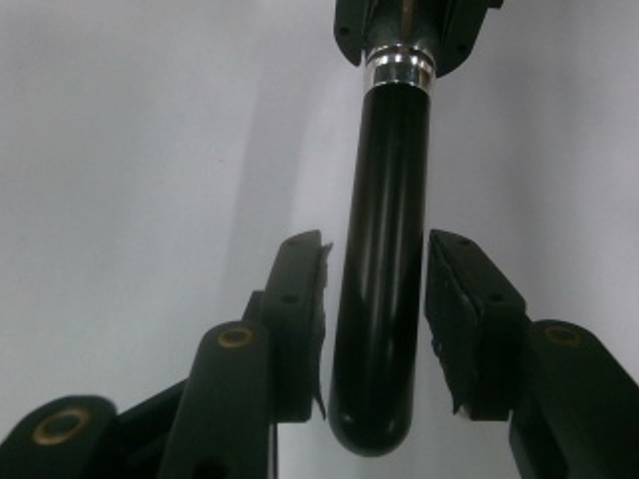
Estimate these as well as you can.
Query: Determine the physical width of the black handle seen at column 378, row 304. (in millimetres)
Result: 14 mm
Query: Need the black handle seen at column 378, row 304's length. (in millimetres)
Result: 71 mm
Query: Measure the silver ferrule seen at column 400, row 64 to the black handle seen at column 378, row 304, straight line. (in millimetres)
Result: 49 mm
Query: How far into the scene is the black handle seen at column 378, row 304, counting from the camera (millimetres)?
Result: 81 mm
